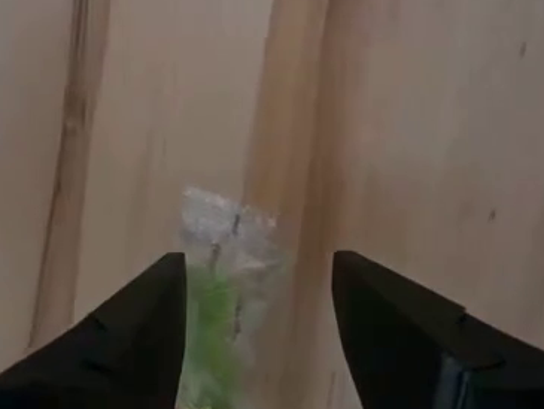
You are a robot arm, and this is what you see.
**So how far away from us is point (400, 220) in this picture?**
about 13.3 centimetres

**Tell me how far into the scene point (57, 39) sits, measured from the camera.**
about 12.3 centimetres

**Point (452, 190) — depth?**
about 13.2 centimetres

**What is the true 3D distance from point (400, 220) to point (514, 75)?**
about 4.5 centimetres

**Estimate how far point (333, 330) lies from point (5, 127) in the physical scene.**
about 10.8 centimetres

**How far is point (221, 91) from me, looking through this camera?**
about 12.6 centimetres

